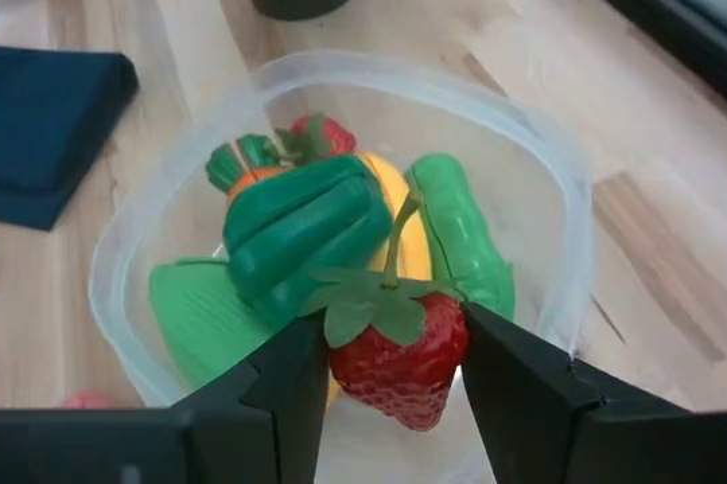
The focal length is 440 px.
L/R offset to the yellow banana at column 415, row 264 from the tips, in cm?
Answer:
right: 1.2 cm
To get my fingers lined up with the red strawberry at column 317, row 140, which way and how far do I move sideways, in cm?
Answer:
left: 2.8 cm
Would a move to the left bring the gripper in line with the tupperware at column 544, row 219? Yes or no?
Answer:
no
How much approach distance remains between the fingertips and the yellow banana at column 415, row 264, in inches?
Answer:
about 2.1 in
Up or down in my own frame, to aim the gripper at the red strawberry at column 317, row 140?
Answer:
up
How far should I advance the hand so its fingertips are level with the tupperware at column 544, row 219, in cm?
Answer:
about 10.2 cm
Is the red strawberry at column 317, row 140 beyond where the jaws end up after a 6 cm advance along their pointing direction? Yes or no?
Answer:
yes
